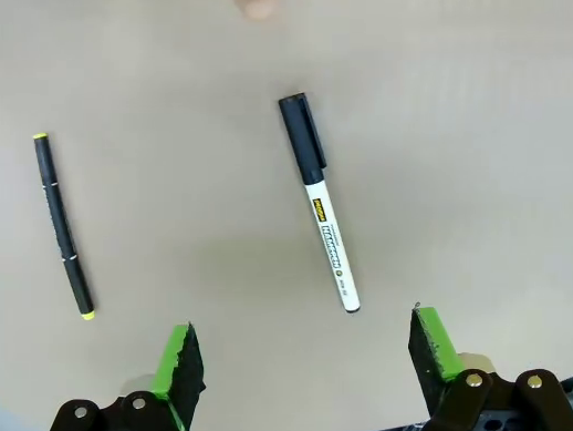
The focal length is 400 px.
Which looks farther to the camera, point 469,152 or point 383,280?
point 383,280

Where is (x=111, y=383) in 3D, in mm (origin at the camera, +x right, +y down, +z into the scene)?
(-142, 138, 285)

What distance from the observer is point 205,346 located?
0.269 m

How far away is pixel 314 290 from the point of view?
0.253 m

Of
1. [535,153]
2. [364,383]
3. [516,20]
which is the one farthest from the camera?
[364,383]

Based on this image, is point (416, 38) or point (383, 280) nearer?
point (416, 38)

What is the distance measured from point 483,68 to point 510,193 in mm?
81

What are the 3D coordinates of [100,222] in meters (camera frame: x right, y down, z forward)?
(-0.123, 0.005, 0.245)

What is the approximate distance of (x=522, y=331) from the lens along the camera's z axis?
0.853ft

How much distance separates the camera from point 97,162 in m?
0.234

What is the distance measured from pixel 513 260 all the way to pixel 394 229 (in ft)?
0.305

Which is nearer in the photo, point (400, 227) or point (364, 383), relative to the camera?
point (400, 227)

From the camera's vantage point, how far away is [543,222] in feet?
0.772

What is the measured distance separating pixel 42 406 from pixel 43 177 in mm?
230

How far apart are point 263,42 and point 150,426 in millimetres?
197

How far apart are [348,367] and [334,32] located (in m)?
0.220

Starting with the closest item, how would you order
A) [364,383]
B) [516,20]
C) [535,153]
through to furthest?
[516,20] → [535,153] → [364,383]

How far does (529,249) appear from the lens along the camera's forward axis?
0.241 metres

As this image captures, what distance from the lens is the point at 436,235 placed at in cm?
24.0

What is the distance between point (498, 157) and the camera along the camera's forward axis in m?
0.225

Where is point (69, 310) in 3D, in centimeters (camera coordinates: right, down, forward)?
(-16.4, 7.3, 26.7)

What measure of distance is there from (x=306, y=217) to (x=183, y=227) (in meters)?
0.077

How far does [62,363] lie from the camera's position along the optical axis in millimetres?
283
